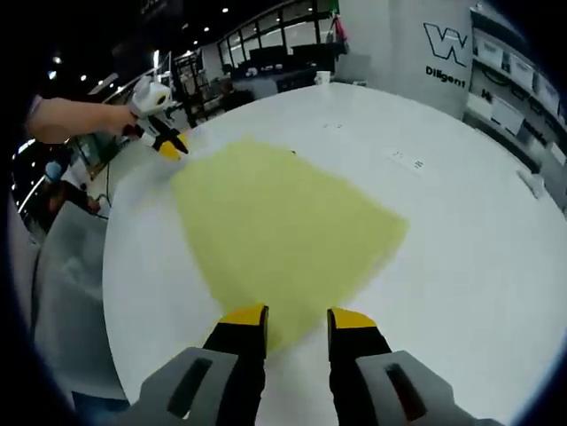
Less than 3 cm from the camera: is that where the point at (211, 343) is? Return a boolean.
false
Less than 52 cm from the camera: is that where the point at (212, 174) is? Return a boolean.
true
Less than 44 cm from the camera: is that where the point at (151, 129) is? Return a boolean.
true
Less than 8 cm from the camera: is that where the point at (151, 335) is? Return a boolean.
false
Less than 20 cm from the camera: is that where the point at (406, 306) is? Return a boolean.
true
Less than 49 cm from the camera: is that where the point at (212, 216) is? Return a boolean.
true
